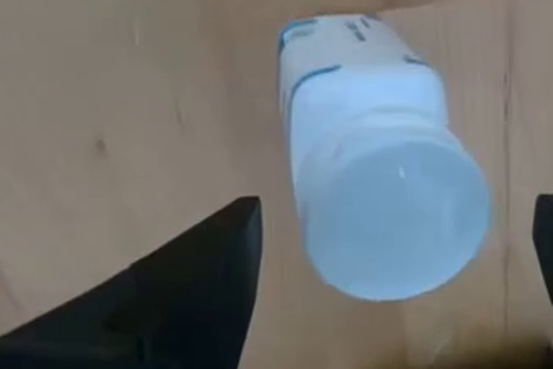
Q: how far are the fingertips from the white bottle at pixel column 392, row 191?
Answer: 0.9 centimeters
